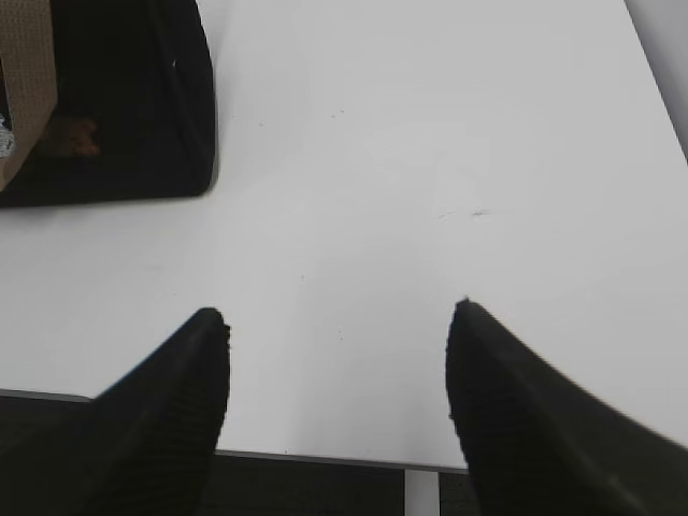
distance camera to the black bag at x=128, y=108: 33.2 centimetres
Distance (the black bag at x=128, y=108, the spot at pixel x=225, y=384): 26.8 centimetres
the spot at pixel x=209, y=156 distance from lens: 38.5 centimetres
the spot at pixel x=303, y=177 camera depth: 39.5 centimetres
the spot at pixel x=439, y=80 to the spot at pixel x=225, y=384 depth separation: 33.1 centimetres
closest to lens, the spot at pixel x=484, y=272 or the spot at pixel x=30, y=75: The spot at pixel x=30, y=75
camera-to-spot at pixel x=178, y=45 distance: 33.6 centimetres
